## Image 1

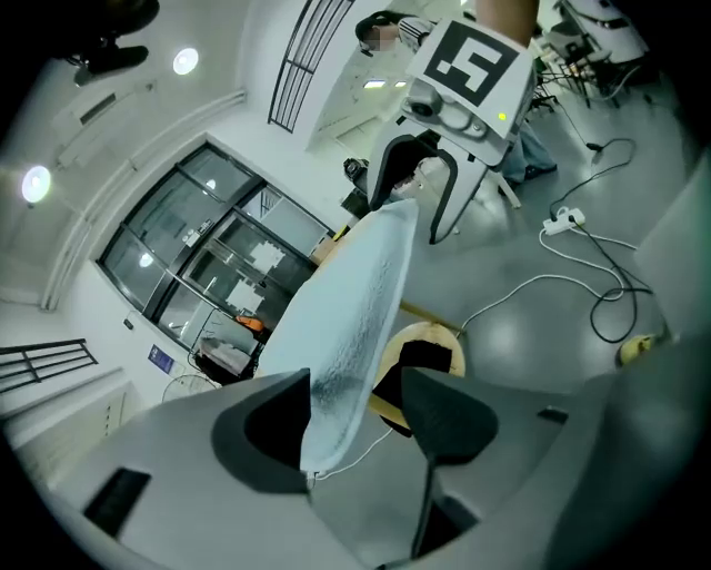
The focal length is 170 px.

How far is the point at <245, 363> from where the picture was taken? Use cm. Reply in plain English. The camera sees the point at <245, 363> at a depth of 218 cm.
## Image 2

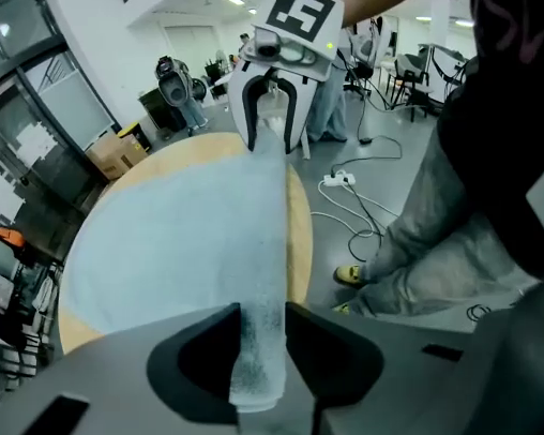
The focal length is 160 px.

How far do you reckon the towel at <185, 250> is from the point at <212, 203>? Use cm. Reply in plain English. The Euclidean distance from the towel at <185, 250> to the point at <212, 203> measures 6 cm.
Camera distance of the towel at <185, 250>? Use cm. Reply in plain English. In this image, the depth of the towel at <185, 250> is roughly 14 cm.
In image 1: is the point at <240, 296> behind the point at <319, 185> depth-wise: No
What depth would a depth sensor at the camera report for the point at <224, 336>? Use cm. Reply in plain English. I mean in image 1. The point at <224, 336> is at a depth of 232 cm.
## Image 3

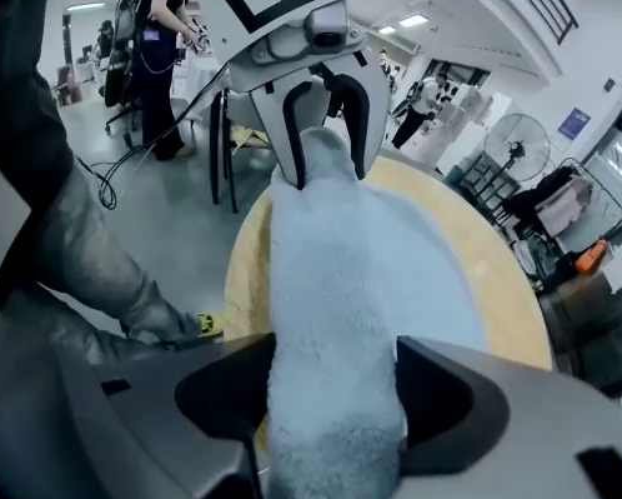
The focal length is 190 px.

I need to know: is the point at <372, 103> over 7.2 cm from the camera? Yes
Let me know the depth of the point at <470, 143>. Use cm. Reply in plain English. The depth of the point at <470, 143> is 202 cm.
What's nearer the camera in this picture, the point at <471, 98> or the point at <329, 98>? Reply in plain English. The point at <471, 98> and the point at <329, 98> differ in depth, and the closer of them is the point at <329, 98>.
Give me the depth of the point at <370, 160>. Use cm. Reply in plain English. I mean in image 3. The distance between the lens and the point at <370, 160> is 15 cm.
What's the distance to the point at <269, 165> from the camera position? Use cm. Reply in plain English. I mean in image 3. The distance between the lens and the point at <269, 165> is 151 cm.
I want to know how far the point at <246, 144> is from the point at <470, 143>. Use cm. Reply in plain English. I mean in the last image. The actual distance between the point at <246, 144> and the point at <470, 143> is close to 318 cm.
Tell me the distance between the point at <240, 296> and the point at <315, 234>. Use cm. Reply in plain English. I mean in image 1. The distance of the point at <240, 296> from the point at <315, 234> is about 197 cm.
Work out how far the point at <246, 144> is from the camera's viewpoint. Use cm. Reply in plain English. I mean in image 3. Relative to the camera, the point at <246, 144> sits at a depth of 82 cm.
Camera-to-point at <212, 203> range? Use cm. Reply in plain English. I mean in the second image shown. Measured from the camera, the point at <212, 203> is 16 cm away.
